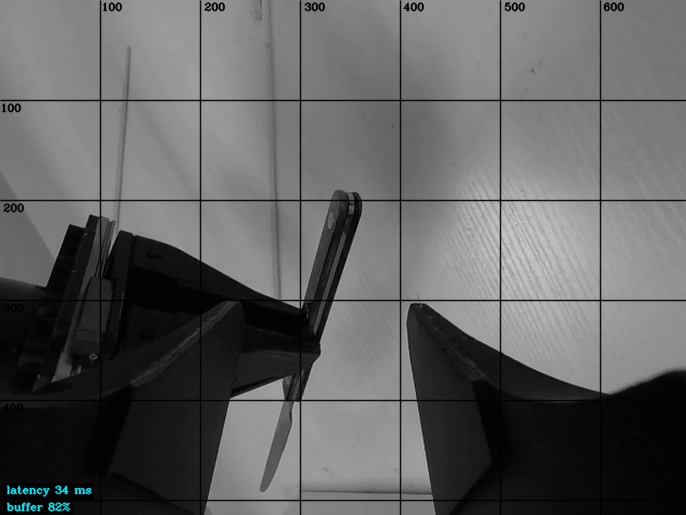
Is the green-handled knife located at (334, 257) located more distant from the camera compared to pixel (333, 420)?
No

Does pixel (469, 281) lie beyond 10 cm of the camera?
Yes

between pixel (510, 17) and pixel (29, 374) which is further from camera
pixel (510, 17)

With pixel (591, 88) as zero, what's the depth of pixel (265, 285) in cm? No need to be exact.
16

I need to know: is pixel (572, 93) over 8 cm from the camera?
Yes

